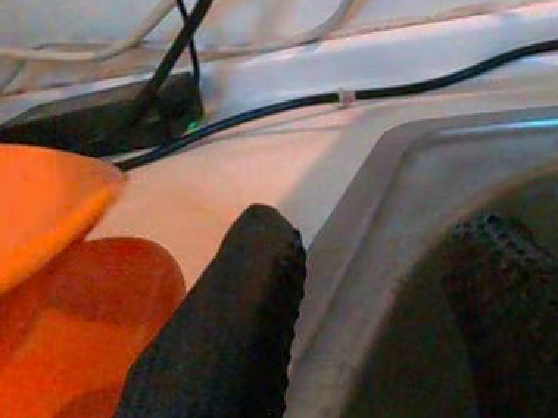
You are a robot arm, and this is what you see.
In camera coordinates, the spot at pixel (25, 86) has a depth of 481 mm.
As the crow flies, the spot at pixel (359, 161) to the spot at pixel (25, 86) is 318 mm.
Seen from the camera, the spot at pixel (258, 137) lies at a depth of 351 mm.
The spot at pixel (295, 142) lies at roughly 328 mm from the camera.
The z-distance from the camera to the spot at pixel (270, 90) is 383 mm.
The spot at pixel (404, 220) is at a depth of 221 mm.
